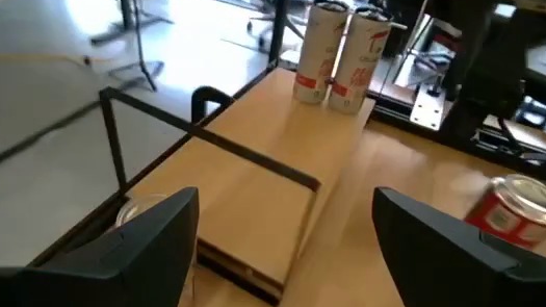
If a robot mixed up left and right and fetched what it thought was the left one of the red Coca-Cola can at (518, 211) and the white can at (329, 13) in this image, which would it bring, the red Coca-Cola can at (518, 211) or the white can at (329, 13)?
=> the red Coca-Cola can
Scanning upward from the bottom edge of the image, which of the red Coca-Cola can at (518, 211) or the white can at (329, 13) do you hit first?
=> the red Coca-Cola can
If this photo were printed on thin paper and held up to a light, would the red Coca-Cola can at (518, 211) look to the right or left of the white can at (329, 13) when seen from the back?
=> left
